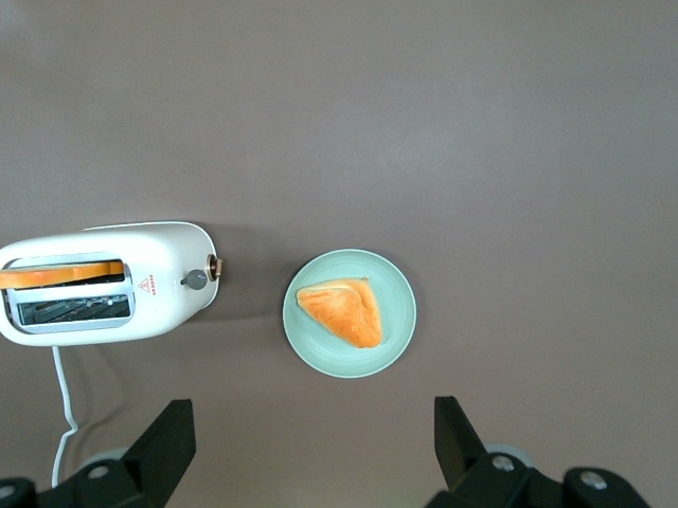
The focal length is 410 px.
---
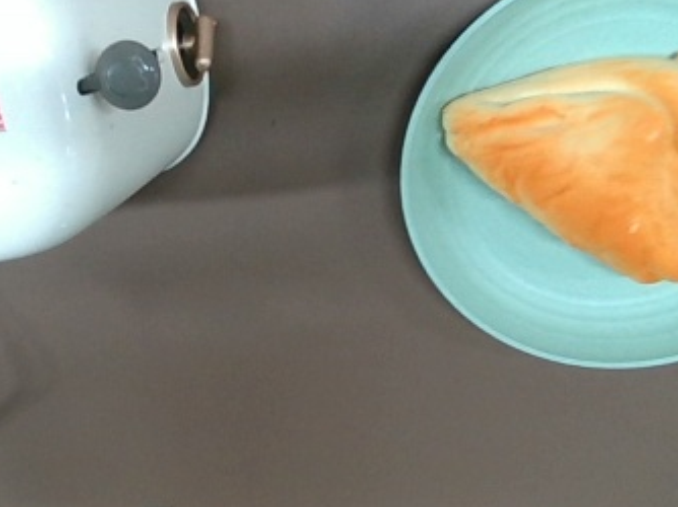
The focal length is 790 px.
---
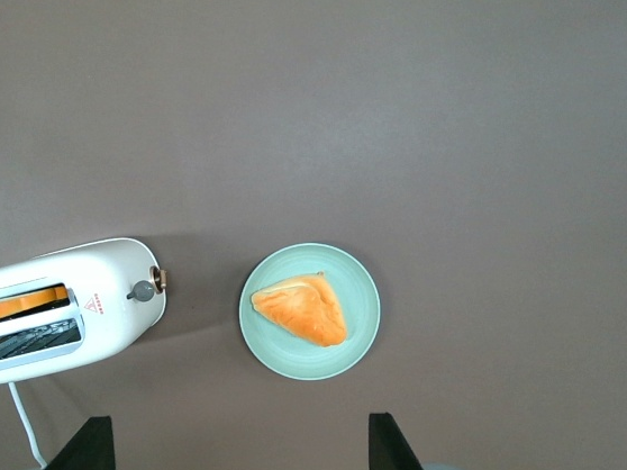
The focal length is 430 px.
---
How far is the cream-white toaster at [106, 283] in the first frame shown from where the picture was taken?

Approximately 18.7 inches.

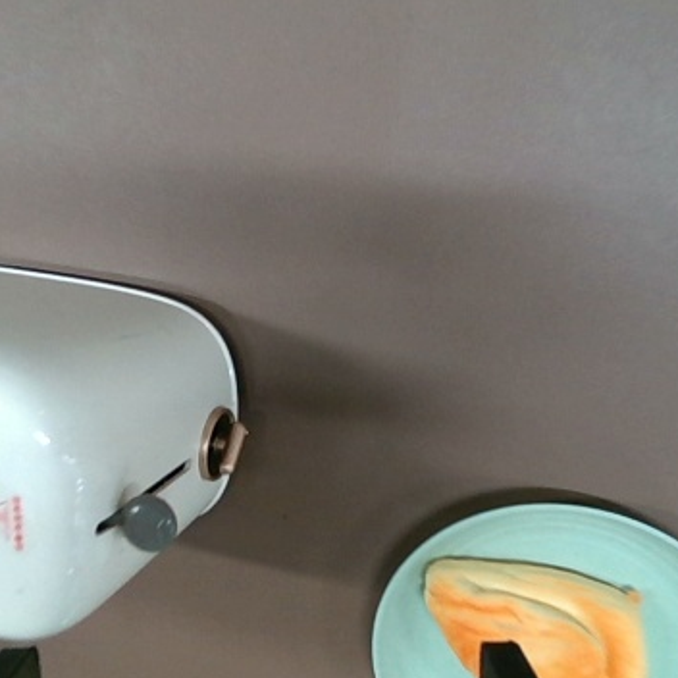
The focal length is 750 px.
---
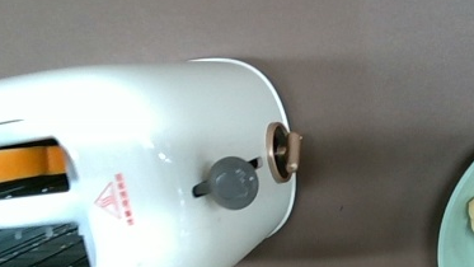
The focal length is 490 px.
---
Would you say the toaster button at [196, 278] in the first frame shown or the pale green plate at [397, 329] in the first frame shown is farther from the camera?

The pale green plate sits farther back.

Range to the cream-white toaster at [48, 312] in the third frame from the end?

It's roughly 19.0 inches from the lens.

